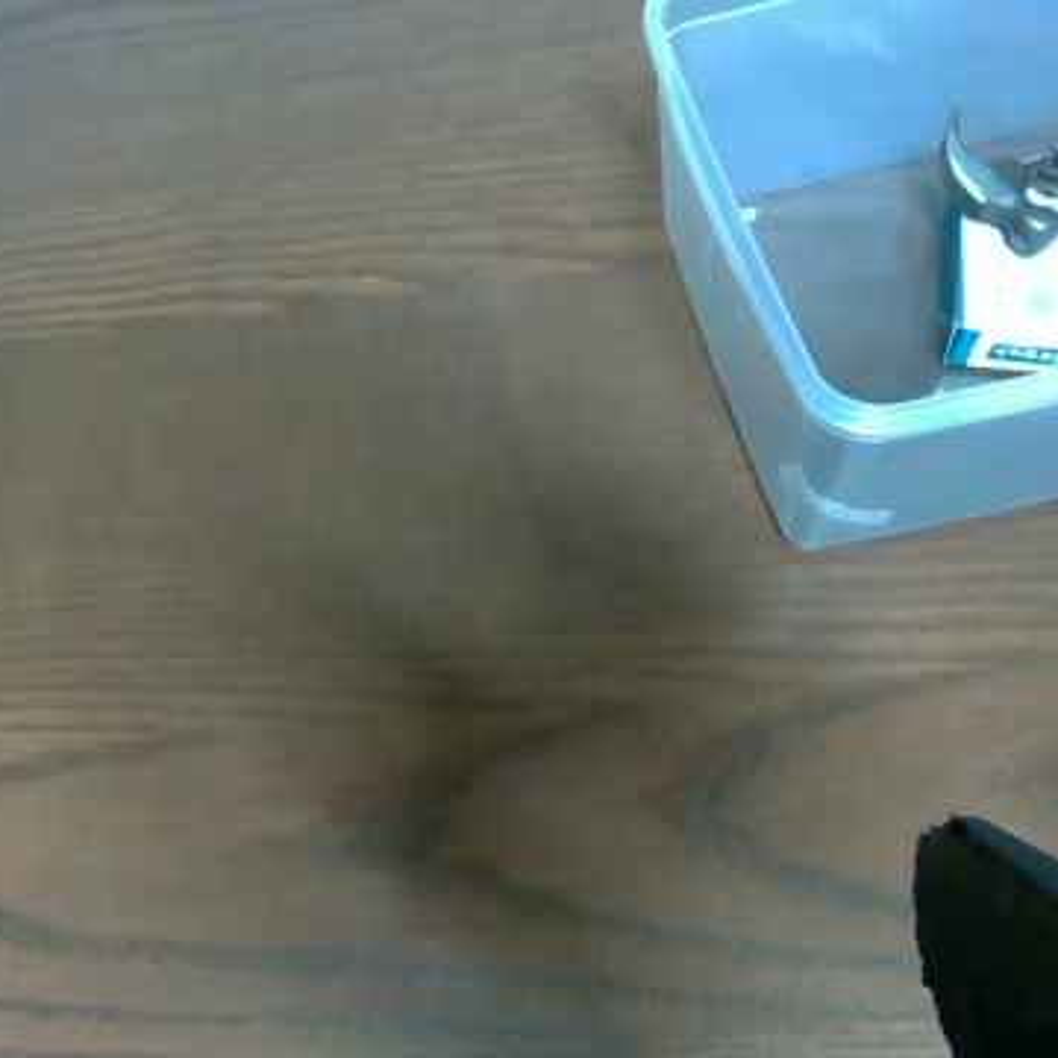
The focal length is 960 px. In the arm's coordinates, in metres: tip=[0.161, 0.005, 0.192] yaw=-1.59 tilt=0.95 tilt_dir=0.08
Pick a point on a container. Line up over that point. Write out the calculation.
Container: at (812, 86)
Where the gripper would land: (549, 976)
Gap right in the image ≈ 0.111 m
Gap up in the image ≈ 0.297 m
Image right, in the arm's axes = (cos(yaw), sin(yaw)) = (cos(-1.59), sin(-1.59)) = (-0.019, -1.000)
Image up, in the arm's axes = (-sin(yaw), cos(yaw)) = (1.000, -0.019)
Move = gap right × image right + gap up × image up = 0.111 × (-0.019, -1.000) + 0.297 × (1.000, -0.019) = (0.295, -0.117) m
Goal = tip + move = (0.161, 0.005) + (0.295, -0.117) = (0.456, -0.112) m
Length of the move = √(0.295² + (-0.117)²) = 0.317 m
Lined up to begin with (within 0.02 m)? 0.317 ≥ 0.02, so no
